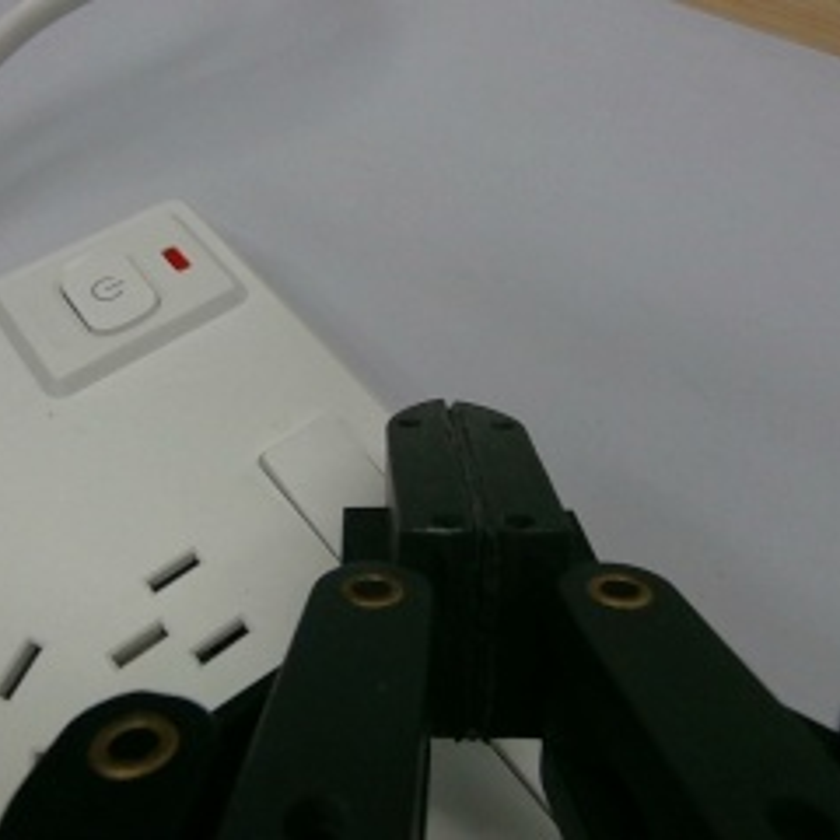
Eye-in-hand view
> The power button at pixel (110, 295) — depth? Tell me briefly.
The estimated depth of the power button at pixel (110, 295) from the camera is 5.2 inches.
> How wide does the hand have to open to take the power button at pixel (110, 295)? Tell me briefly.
The real width of the power button at pixel (110, 295) is roughly 0.5 inches.
